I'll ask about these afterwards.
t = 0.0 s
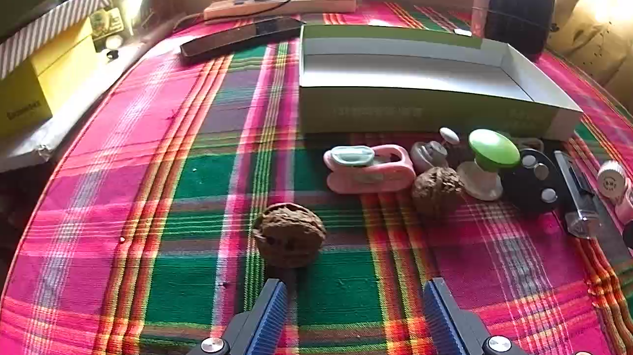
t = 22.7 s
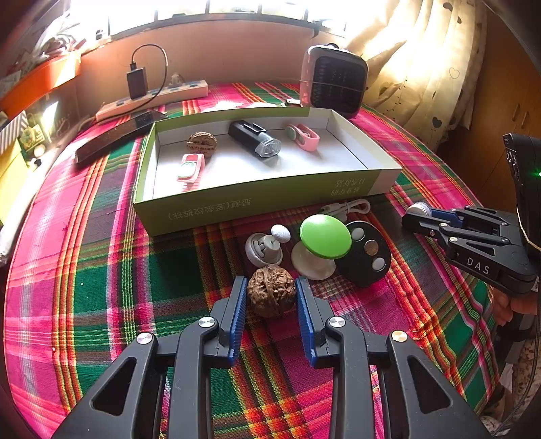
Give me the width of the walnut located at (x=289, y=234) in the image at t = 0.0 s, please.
About 30 millimeters
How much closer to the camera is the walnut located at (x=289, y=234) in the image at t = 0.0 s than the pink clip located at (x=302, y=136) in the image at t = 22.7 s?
103 millimeters
